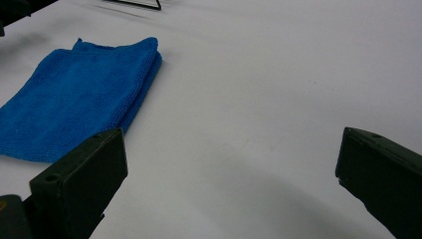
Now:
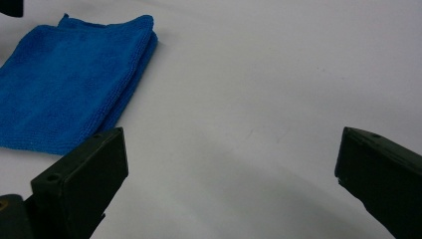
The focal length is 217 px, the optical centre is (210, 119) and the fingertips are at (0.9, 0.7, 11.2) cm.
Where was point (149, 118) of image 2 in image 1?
[153, 130]
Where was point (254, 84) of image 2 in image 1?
[250, 97]
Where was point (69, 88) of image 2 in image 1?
[81, 105]
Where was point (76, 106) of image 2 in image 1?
[87, 121]
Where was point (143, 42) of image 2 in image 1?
[148, 62]
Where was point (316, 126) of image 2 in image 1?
[308, 135]
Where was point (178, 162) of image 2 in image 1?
[179, 171]
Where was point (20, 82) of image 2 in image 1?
[38, 100]
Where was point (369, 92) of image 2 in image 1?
[358, 102]
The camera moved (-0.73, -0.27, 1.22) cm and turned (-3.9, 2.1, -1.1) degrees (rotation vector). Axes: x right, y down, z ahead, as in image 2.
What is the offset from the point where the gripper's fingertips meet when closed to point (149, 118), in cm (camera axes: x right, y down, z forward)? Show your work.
In image 1: (153, 130)
Lens distortion: small
Corrected for the turn = (153, 130) rotated by (3.9, -2.1, 1.1) degrees = (144, 114)
Shift in x = 144 - 149 = -5 px, too small to triangulate
Depth ~ 17.5 cm
Right of the camera = (x - centre x) * depth / focal length = (149 - 210) * 17.5 / 217 = -4.9 cm
Down from the camera = (y - centre y) * depth / focal length = (118 - 119) * 17.5 / 217 = -0.1 cm
From the fingertips = (right, down, depth) - fingertips = (-4.9, -0.1, 17.5) - (0.9, 0.7, 11.2) = (-5.8, -0.8, 6.3) cm
Between the fingers? no
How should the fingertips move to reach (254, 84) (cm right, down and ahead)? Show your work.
In image 1: (250, 97)
Lens distortion: small
Corrected for the turn = (250, 97) rotated by (3.9, -2.1, 1.1) degrees = (243, 83)
Shift in x = 243 - 254 = -11 px
Pixels from centre = 243 - 210 = 33 px
Depth = (focal length * move right - pixels from centre * move ahead) / shift = (217 * (-0.73) - 33 * 1.22) / (-11) = (-158.41 - 40.26) / (-11) = -198.67 / (-11) = 18.1 cm
Right of the camera = (x - centre x) * depth / focal length = (254 - 210) * 18.1 / 217 = 3.7 cm
Down from the camera = (y - centre y) * depth / focal length = (84 - 119) * 18.1 / 217 = -2.9 cm
From the fingertips = (right, down, depth) - fingertips = (3.7, -2.9, 18.1) - (0.9, 0.7, 11.2) = (2.8, -3.6, 6.9) cm
Between the fingers? no
